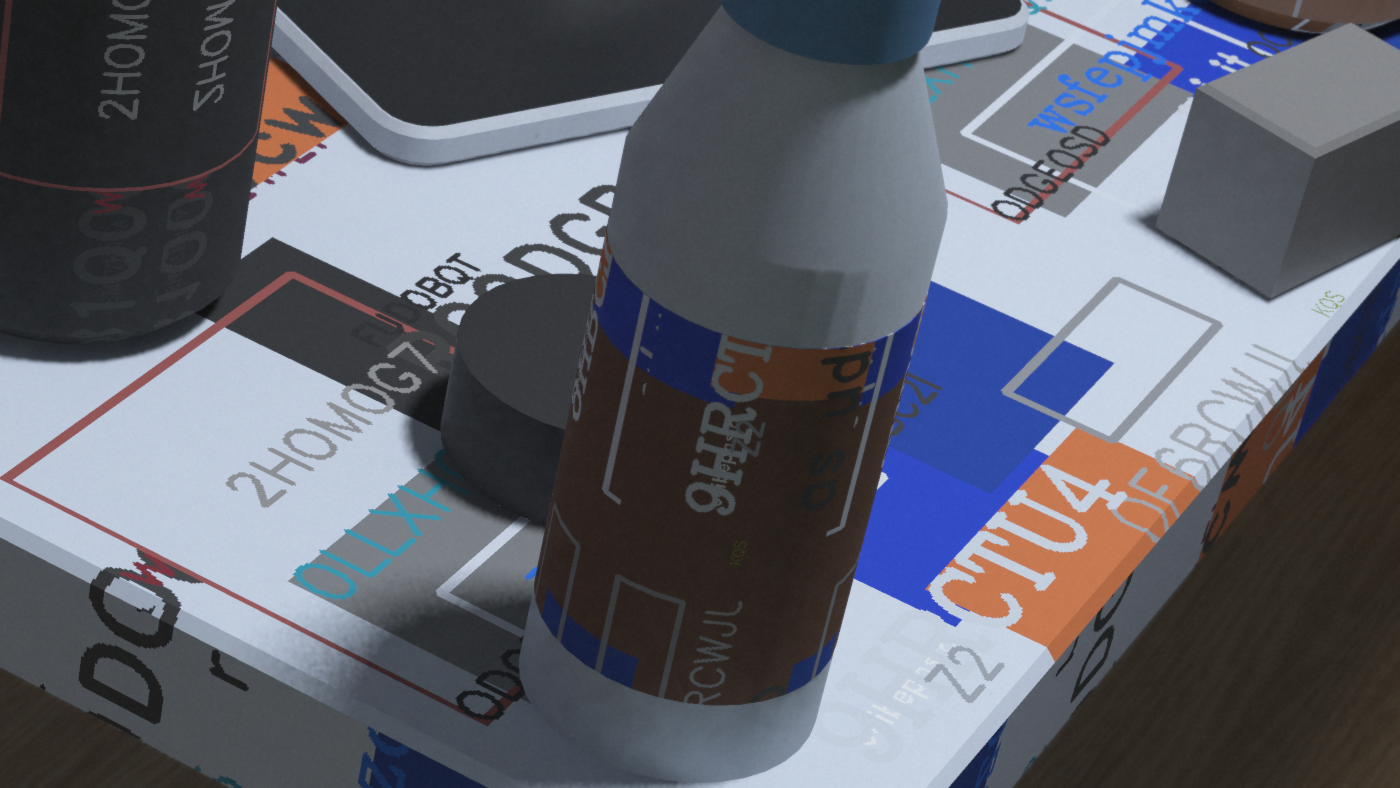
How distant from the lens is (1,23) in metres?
0.612

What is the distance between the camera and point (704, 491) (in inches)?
21.98

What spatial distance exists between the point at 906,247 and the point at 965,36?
0.245 metres

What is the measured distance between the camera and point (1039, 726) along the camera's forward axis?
0.643 meters

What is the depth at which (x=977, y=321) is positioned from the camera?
27.93 inches

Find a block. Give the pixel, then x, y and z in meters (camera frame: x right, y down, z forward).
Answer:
(1291, 162), at (0.108, -0.042, 0.720)

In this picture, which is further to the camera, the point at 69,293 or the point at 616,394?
the point at 69,293

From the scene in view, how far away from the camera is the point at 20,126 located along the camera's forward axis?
0.621 metres

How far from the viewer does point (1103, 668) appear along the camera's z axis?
67.0 cm

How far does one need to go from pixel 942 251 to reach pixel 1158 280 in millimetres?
41

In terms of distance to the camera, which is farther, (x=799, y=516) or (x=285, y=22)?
(x=285, y=22)

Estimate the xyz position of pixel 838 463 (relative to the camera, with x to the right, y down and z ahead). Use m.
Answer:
(0.020, 0.010, 0.561)

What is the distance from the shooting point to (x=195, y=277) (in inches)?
25.59

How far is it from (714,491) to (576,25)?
0.215m

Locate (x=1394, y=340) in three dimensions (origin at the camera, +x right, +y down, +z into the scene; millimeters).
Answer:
(367, -28, 2092)

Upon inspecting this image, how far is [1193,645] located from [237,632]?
1273mm

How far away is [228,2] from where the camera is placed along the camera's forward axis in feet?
2.035

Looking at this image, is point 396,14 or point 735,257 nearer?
point 735,257
